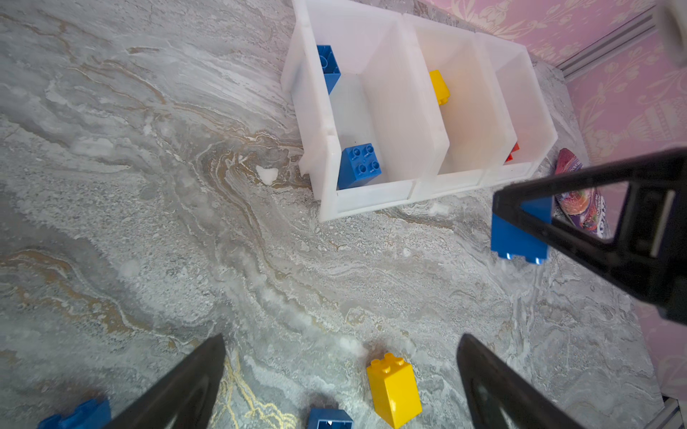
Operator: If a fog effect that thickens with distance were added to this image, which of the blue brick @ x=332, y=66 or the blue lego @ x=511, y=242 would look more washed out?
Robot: the blue brick
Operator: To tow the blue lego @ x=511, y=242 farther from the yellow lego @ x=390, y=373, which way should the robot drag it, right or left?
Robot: right
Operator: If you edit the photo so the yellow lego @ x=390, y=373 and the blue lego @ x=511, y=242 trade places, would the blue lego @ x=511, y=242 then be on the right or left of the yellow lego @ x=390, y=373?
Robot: left
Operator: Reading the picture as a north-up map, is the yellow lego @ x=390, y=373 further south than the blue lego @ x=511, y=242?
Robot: yes
